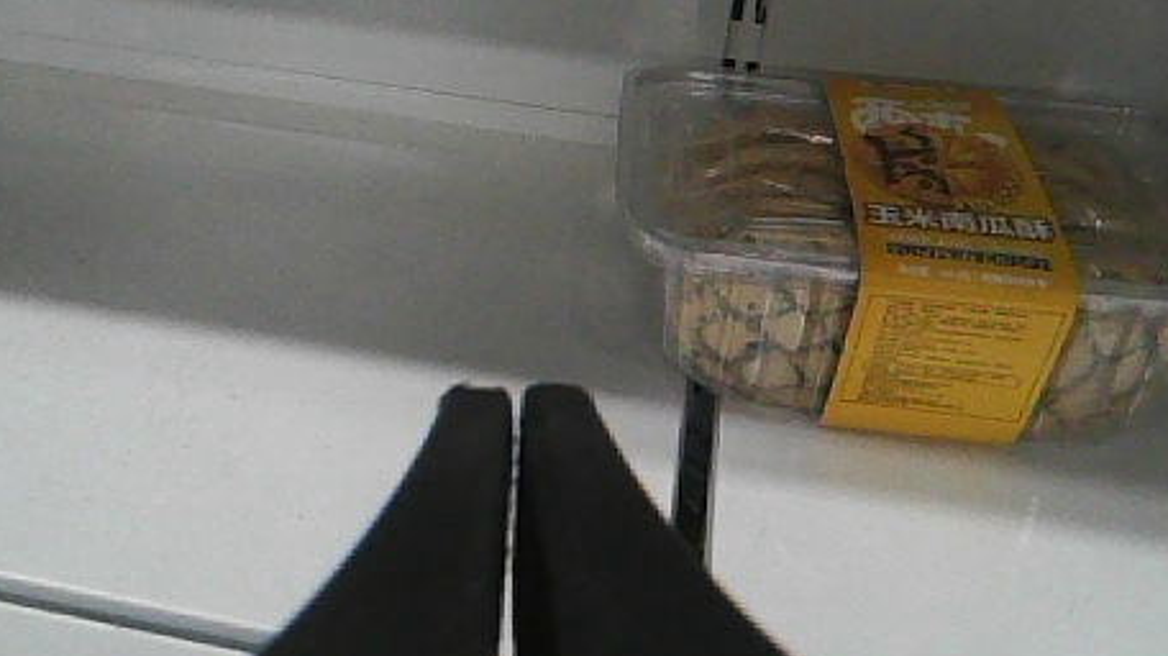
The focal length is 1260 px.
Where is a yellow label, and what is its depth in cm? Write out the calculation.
Location: (966, 303)
Edges: (861, 260), (1071, 263)
Size in the image = sqrt((1071 - 861)**2 + (263 - 260)**2) = 210 px
Actual size ~ 7.2 cm
Distance from the camera = focal length * actual size / size in the image = 1260 * 7.2 / 210 = 43.2 cm
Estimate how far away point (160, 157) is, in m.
0.66
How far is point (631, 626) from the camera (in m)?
0.08
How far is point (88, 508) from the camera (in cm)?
45.1
